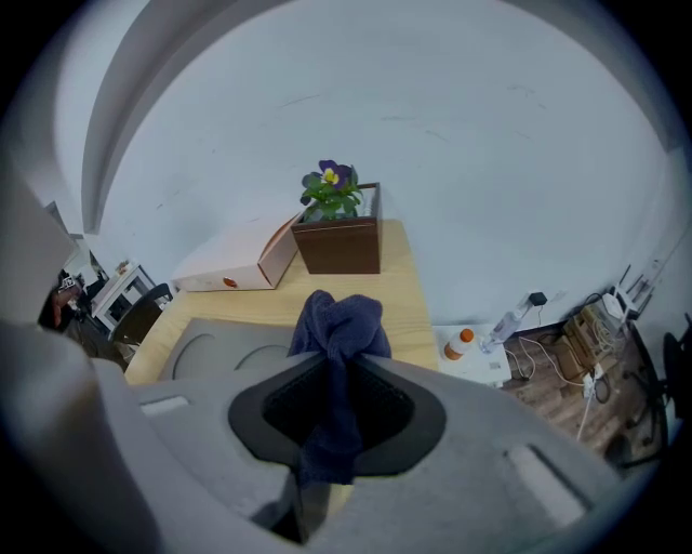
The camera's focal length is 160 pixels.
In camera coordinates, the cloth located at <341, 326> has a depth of 9 cm.
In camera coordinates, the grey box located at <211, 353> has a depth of 15 cm.
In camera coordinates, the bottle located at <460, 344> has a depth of 43 cm.
